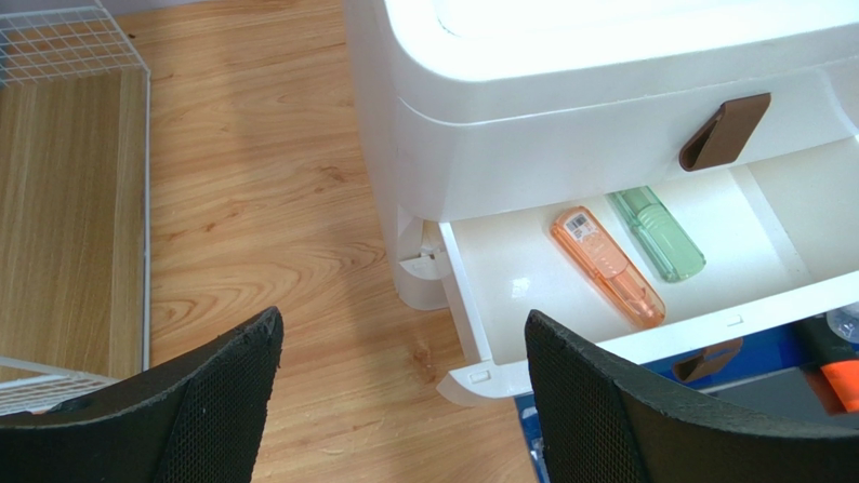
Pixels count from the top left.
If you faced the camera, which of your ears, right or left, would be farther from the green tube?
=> right
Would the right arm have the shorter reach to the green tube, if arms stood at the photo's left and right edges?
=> yes
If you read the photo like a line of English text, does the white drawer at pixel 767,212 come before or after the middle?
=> after
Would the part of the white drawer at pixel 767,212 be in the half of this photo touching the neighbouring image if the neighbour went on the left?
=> no
